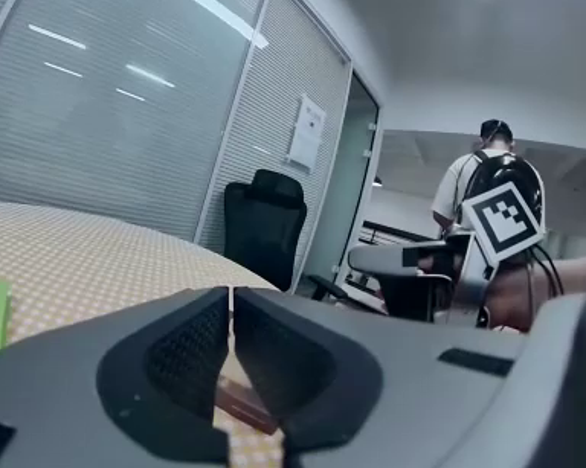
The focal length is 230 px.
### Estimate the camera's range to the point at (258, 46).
100.6 centimeters

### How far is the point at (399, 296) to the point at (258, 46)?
134.7 centimeters

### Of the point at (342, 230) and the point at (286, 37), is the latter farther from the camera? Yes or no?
No

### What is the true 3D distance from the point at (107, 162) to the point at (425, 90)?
313.2 centimeters

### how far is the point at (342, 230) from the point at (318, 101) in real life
149.7 centimeters

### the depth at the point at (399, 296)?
26.3 centimeters

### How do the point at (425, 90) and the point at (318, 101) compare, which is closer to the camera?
The point at (318, 101)

